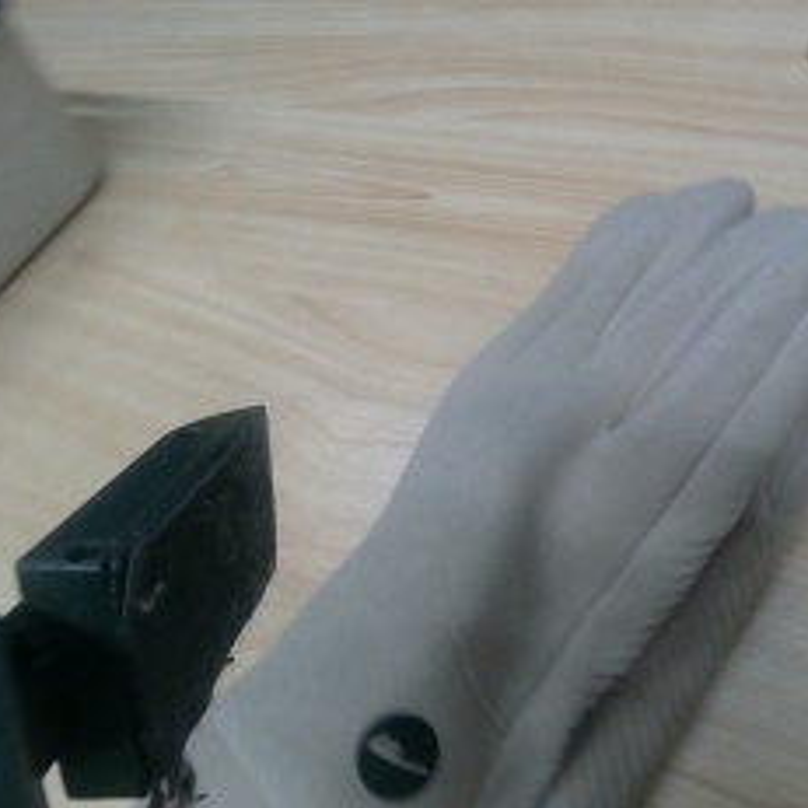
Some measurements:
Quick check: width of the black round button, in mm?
15
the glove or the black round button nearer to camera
black round button
